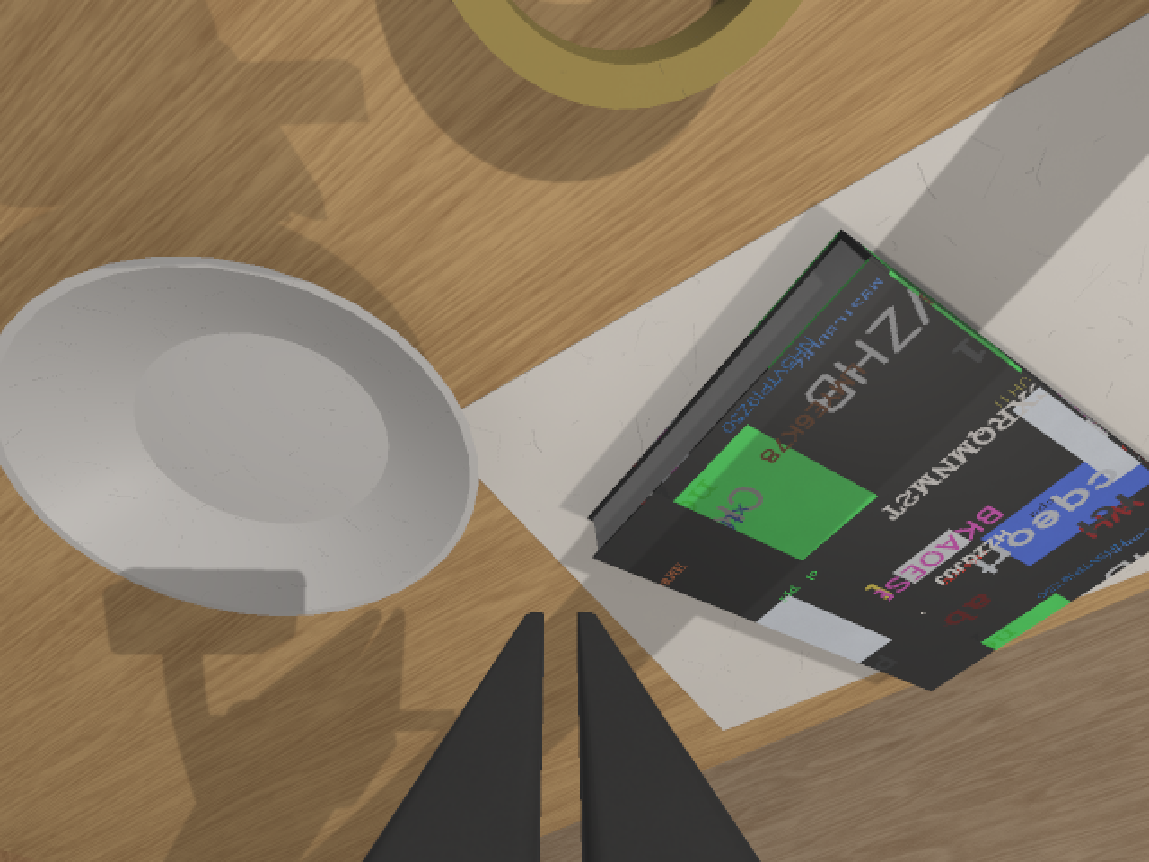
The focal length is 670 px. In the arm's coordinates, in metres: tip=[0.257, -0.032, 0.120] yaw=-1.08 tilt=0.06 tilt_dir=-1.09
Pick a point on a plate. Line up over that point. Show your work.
Plate: at (232, 437)
Going straight down, the gripper lands at: (538, 340)
Offset right in the image ≈ -0.112 m
Offset up in the image ≈ -0.033 m
Image right, in the arm's axes = (cos(yaw), sin(yaw)) = (cos(-1.08), sin(-1.08)) = (0.471, -0.882)
Image up, in the arm's axes = (-sin(yaw), cos(yaw)) = (0.882, 0.471)
Move = offset right * image right + offset up * image up = -0.112 * (0.471, -0.882) + (-0.033) * (0.882, 0.471) = (-0.082, 0.083) m
Goal = tip + move = (0.257, -0.032) + (-0.082, 0.083) = (0.175, 0.051) m
Distance to move = sqrt((-0.082)^2 + 0.083^2) = 0.117 m
Already lined up (within 0.02 m)? 0.117 >= 0.02, so no
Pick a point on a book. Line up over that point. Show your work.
Book: at (878, 482)
Going straight down, the gripper lands at: (538, 340)
Offset right in the image ≈ 0.128 m
Offset up in the image ≈ -0.051 m
Image right, in the arm's axes = (cos(yaw), sin(yaw)) = (cos(-1.08), sin(-1.08)) = (0.471, -0.882)
Image up, in the arm's axes = (-sin(yaw), cos(yaw)) = (0.882, 0.471)
Move = offset right * image right + offset up * image up = 0.128 * (0.471, -0.882) + (-0.051) * (0.882, 0.471) = (0.015, -0.137) m
Goal = tip + move = (0.257, -0.032) + (0.015, -0.137) = (0.272, -0.169) m
Distance to move = sqrt(0.015^2 + (-0.137)^2) = 0.138 m
Already lined up (within 0.02 m)? 0.138 >= 0.02, so no
